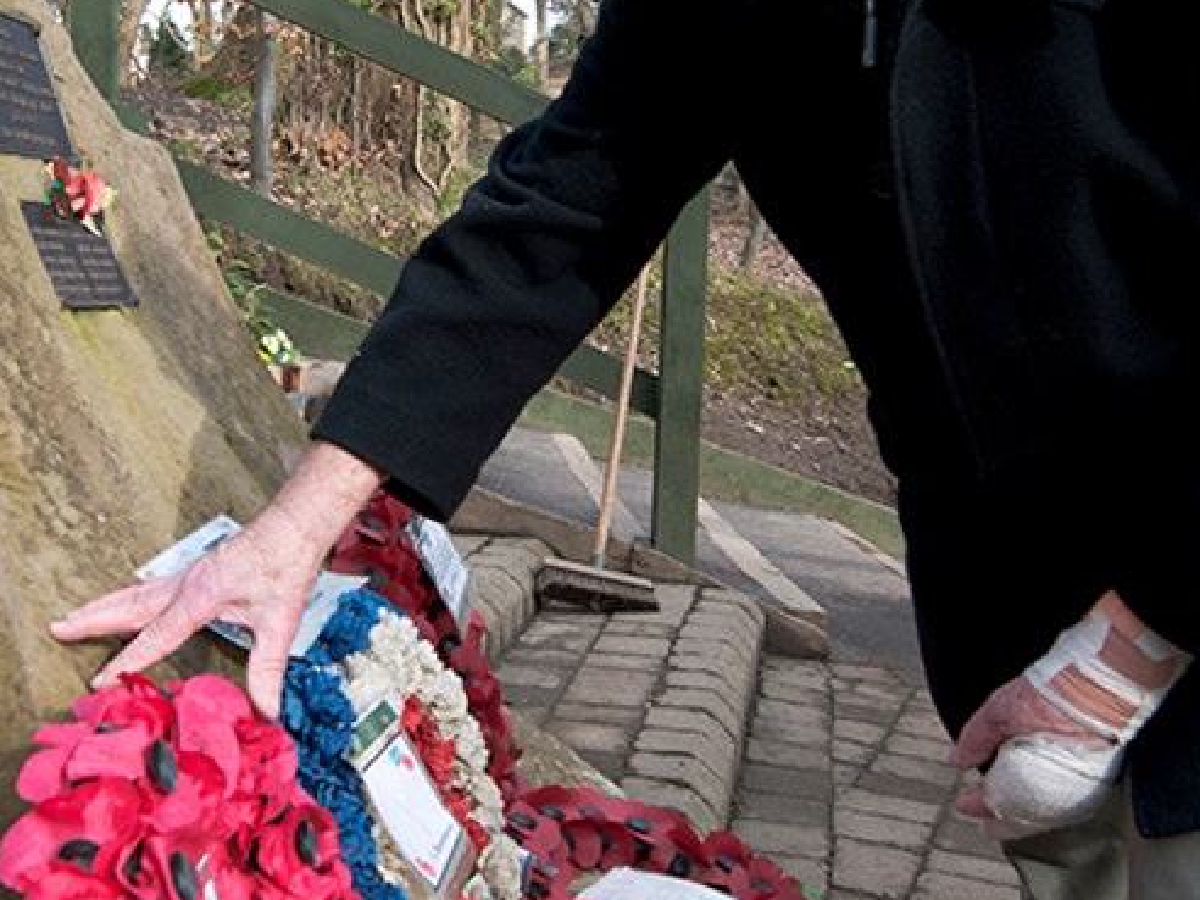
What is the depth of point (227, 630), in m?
1.939
